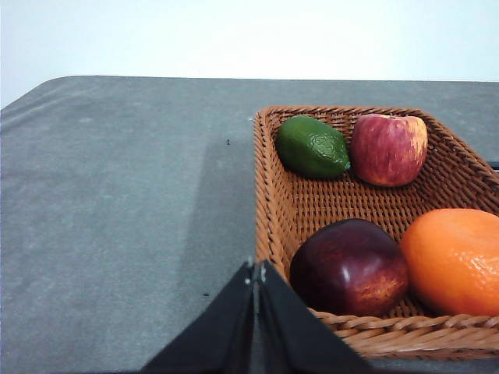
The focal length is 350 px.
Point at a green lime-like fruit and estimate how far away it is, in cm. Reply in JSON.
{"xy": [312, 146], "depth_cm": 34.7}
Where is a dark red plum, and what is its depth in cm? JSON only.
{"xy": [349, 266], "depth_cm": 19.6}
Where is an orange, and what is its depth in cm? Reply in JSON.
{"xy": [456, 259], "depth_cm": 20.5}
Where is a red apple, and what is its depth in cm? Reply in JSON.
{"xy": [388, 149], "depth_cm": 32.6}
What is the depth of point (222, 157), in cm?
43.5
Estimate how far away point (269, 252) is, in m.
0.207
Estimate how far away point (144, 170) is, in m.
0.403
